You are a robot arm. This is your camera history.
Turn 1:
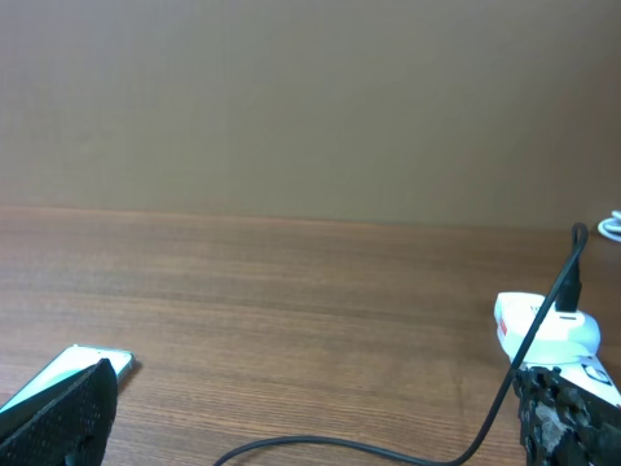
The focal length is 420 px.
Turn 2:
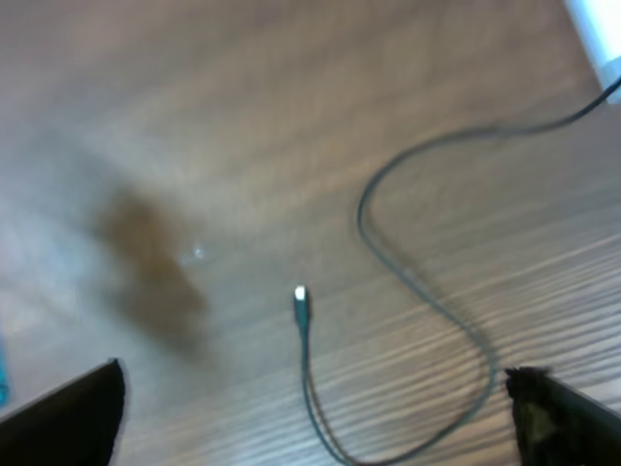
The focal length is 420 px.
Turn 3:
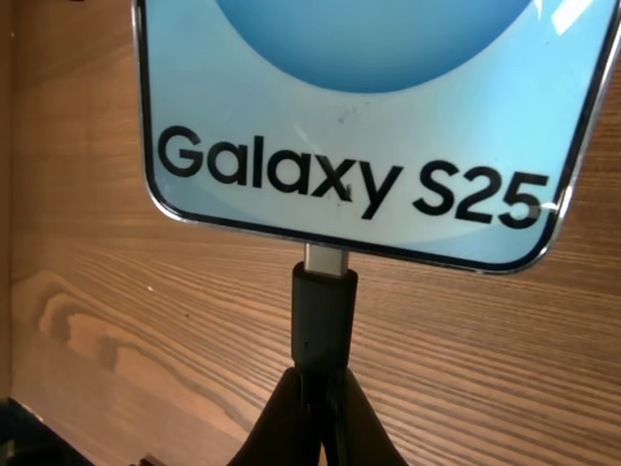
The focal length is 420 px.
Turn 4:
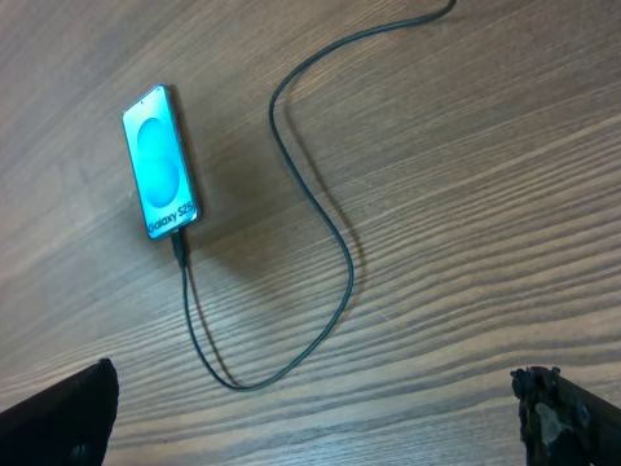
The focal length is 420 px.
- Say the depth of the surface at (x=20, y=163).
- 0.552m
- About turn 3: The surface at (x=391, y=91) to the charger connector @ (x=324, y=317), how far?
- 0.044m
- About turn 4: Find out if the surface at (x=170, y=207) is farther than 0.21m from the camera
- yes
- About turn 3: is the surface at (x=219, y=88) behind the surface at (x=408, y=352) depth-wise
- no
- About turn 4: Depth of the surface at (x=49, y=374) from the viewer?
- 0.499m
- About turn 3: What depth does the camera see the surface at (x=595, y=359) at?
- 0.224m
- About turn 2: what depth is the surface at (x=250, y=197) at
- 0.375m
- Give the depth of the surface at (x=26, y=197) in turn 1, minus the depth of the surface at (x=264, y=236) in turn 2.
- 0.342m
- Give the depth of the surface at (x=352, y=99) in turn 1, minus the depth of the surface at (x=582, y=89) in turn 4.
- 0.311m
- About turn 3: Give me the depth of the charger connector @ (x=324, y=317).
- 0.083m
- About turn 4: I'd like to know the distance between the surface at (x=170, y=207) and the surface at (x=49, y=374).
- 0.275m
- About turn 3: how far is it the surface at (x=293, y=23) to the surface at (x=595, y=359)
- 0.248m
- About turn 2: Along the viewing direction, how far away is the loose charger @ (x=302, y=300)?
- 0.369m
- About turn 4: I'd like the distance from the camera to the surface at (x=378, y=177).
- 0.316m
